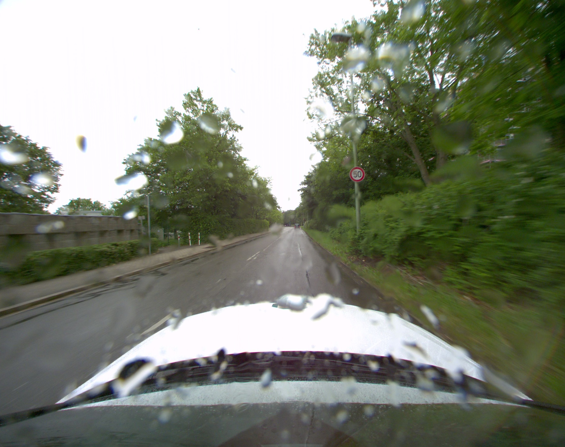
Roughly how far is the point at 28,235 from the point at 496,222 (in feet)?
39.6

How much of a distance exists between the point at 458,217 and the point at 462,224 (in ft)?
0.99

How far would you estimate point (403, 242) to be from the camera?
201 inches

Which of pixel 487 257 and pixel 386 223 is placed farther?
pixel 386 223

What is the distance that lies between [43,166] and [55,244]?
80.6ft

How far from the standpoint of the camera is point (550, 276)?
250 centimetres

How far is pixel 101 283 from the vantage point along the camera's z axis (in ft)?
20.2

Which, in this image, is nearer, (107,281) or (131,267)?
(107,281)

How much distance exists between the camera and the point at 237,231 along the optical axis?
27.2 metres

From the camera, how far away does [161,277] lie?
6638 millimetres

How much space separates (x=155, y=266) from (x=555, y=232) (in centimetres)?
1034

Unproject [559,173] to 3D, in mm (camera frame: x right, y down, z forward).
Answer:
(3595, -628, 2786)

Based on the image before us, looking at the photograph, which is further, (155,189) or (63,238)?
(155,189)

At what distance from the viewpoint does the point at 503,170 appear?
3.95 metres

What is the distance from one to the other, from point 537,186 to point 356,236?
529cm

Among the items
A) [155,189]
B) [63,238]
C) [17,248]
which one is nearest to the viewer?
[17,248]

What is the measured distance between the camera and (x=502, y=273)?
2.90m

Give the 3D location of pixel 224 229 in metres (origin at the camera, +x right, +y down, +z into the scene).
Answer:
(-6.60, 0.79, 22.52)

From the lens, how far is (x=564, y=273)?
8.07 ft

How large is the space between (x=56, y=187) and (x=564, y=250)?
129 ft

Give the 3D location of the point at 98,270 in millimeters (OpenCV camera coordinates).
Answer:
(-6907, 1728, 7755)

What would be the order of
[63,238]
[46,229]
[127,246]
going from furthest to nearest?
1. [127,246]
2. [63,238]
3. [46,229]

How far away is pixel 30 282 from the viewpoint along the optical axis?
612 centimetres
